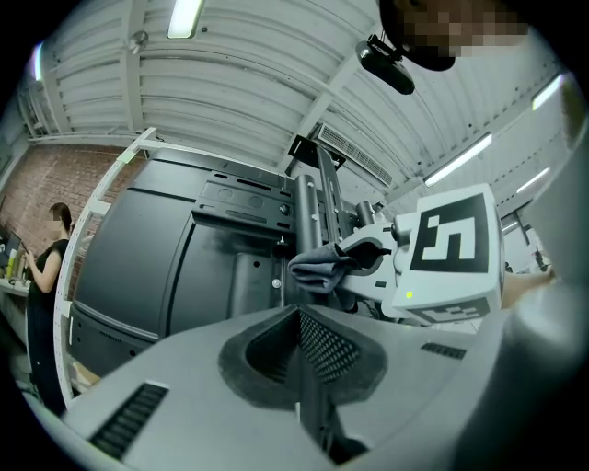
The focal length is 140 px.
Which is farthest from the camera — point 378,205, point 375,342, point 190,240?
point 378,205

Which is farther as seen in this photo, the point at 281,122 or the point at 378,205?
the point at 378,205

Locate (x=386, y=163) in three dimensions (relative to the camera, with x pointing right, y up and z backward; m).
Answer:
(1.272, 1.014, -1.571)

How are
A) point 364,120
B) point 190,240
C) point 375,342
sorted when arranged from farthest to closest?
point 364,120
point 190,240
point 375,342

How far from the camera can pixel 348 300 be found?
193 millimetres

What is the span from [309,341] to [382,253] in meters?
0.121

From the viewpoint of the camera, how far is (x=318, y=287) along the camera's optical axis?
16.1 cm

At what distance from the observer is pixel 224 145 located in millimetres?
1465

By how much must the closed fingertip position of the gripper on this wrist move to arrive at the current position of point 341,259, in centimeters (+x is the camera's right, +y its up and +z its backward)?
(4.6, 2.8, -3.9)

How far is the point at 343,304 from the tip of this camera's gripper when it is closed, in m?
0.121

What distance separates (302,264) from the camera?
169mm

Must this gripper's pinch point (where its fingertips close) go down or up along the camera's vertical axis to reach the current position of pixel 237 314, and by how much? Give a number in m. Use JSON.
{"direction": "down", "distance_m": 0.086}

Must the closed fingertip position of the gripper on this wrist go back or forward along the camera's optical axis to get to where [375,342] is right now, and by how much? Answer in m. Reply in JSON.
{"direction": "back", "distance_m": 0.057}

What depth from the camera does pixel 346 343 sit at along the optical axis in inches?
2.32

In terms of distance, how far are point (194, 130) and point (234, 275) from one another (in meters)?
2.009

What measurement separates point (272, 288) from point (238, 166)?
433mm

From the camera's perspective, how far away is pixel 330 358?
0.218 feet

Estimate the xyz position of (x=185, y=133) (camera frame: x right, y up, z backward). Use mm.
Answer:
(-1360, 1302, -1242)

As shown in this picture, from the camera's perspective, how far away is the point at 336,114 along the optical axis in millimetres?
1136

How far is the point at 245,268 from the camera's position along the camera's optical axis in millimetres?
266

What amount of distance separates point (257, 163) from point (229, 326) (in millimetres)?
1857

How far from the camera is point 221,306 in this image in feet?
0.767

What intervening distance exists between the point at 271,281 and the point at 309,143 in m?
0.557

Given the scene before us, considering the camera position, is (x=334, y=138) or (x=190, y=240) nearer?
(x=190, y=240)

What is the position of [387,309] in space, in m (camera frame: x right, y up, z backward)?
(0.084, -0.065, -0.101)

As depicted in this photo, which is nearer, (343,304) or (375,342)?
(375,342)

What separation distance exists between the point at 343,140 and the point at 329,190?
1.254m
